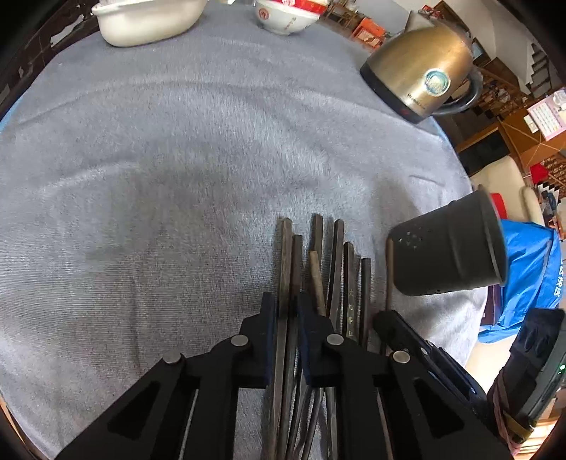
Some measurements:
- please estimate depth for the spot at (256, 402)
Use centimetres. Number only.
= 11
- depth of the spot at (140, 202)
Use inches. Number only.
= 5
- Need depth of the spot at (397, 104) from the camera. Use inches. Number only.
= 11
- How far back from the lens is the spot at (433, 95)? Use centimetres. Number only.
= 23
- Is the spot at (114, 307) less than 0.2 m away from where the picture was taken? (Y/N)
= Y
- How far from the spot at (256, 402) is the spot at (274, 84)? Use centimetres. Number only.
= 29
